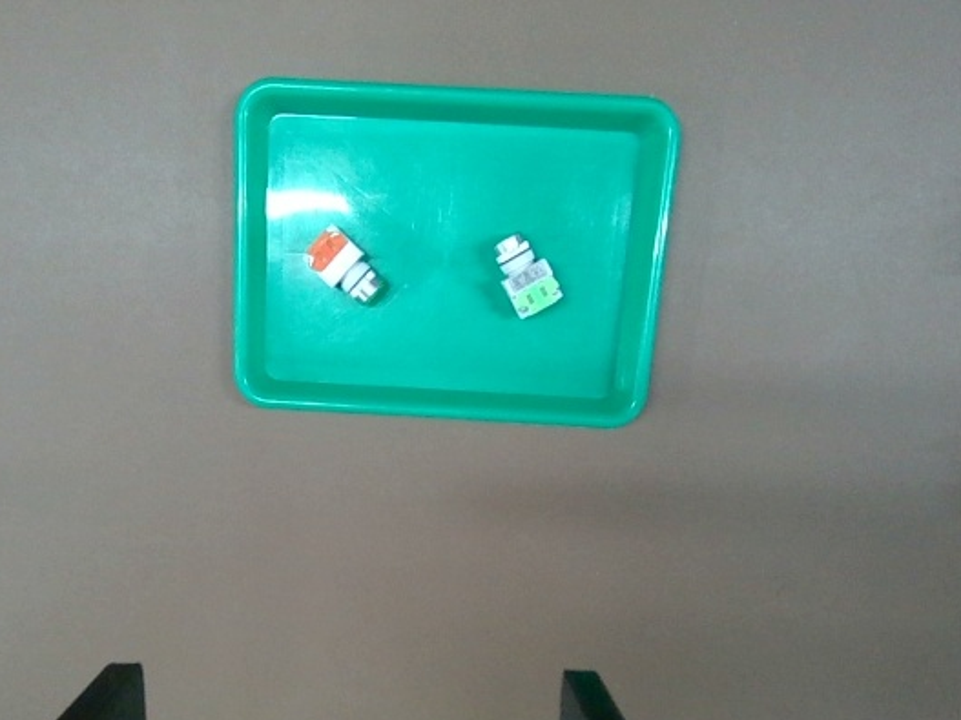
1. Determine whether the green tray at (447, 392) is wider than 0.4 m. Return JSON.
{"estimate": false}
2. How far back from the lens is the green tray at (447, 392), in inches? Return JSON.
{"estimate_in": 23.5}
